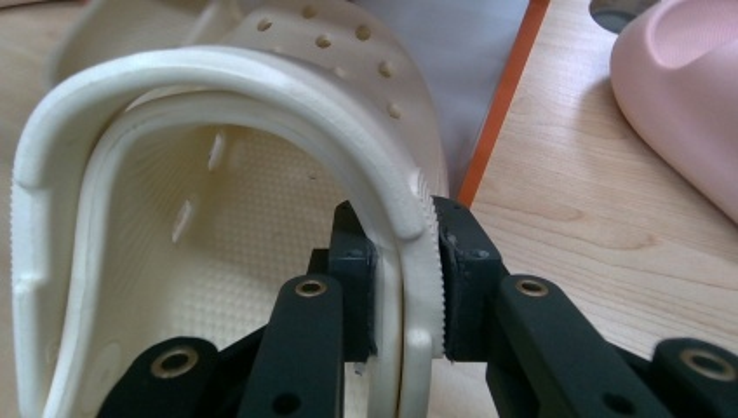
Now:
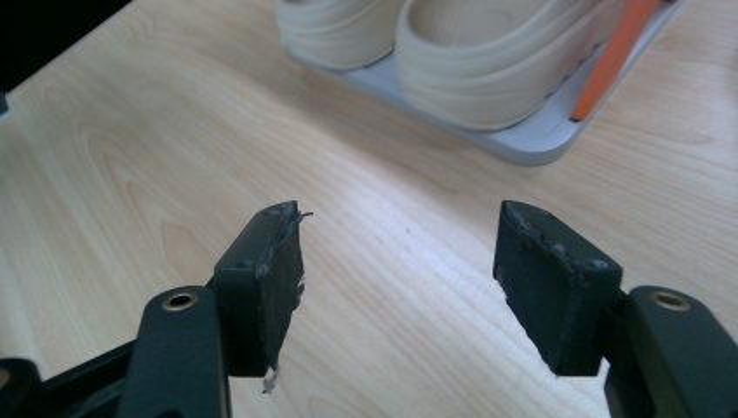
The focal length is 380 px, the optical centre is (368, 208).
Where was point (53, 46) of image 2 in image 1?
out of view
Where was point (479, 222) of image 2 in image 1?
hidden
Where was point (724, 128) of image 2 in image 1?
[590, 199]
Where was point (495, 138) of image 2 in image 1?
hidden
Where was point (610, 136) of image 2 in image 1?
[494, 220]
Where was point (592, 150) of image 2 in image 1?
hidden
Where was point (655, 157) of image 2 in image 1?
[540, 241]
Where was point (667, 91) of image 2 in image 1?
[535, 161]
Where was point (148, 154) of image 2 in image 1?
out of view
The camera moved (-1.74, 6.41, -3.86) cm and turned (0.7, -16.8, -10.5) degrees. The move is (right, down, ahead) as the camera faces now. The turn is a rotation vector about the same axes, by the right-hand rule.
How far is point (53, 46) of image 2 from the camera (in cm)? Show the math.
Match in image 1: out of view, so can't triangulate
Depth ~ 45.2 cm
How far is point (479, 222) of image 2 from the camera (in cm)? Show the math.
Match in image 1: hidden, so can't triangulate
Depth ~ 19.9 cm
